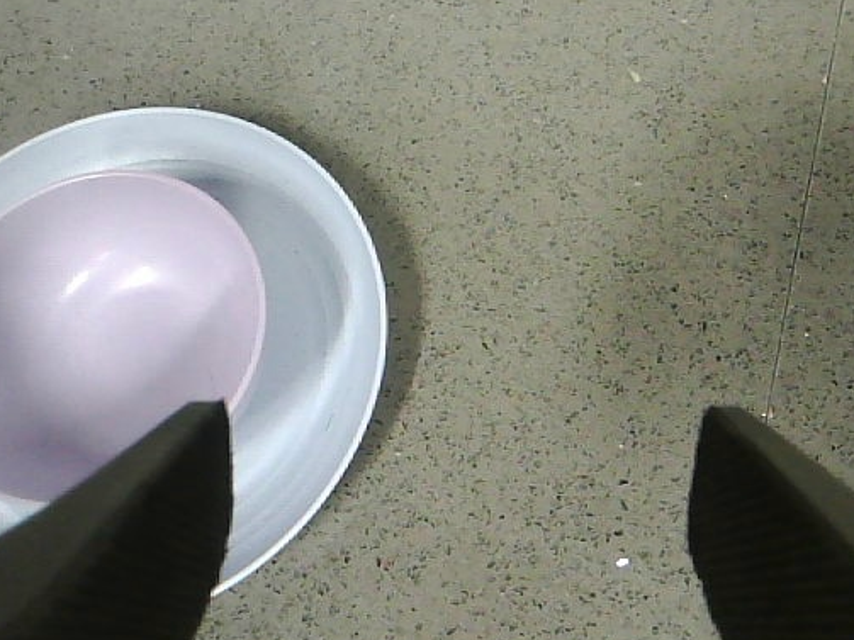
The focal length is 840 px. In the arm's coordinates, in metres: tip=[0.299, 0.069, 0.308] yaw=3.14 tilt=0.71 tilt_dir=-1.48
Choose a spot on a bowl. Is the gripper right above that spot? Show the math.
Bowl: pixel (101, 308)
Spot straight below the gripper: (503, 523)
Error right in the picture ≈ -0.180 m
Error up in the picture ≈ 0.091 m
Picture right, in the arm's axes = (cos(yaw), sin(yaw)) = (cos(3.14), sin(3.14)) = (-1.000, 0.002)
Picture up, in the arm's axes = (-sin(yaw), cos(yaw)) = (-0.002, -1.000)
Move = error right × picture right + error up × picture up = -0.180 × (-1.000, 0.002) + 0.091 × (-0.002, -1.000) = (0.180, -0.091) m
Goal = tip + move = (0.299, 0.069) + (0.180, -0.091) = (0.479, -0.022) m
Length of the move = √(0.180² + (-0.091)²) = 0.202 m
Lined up (within 0.02 m)? 0.202 ≥ 0.02, so no
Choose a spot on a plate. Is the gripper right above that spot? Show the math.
Plate: pixel (301, 426)
Spot straight below the gripper: (503, 523)
Error right in the picture ≈ -0.085 m
Error up in the picture ≈ 0.038 m
Picture right, in the arm's axes = (cos(yaw), sin(yaw)) = (cos(3.14), sin(3.14)) = (-1.000, 0.002)
Picture up, in the arm's axes = (-sin(yaw), cos(yaw)) = (-0.002, -1.000)
Move = error right × picture right + error up × picture up = -0.085 × (-1.000, 0.002) + 0.038 × (-0.002, -1.000) = (0.085, -0.038) m
Goal = tip + move = (0.299, 0.069) + (0.085, -0.038) = (0.384, 0.031) m
Length of the move = √(0.085² + (-0.038)²) = 0.093 m
Lined up (within 0.02 m)? 0.093 ≥ 0.02, so no
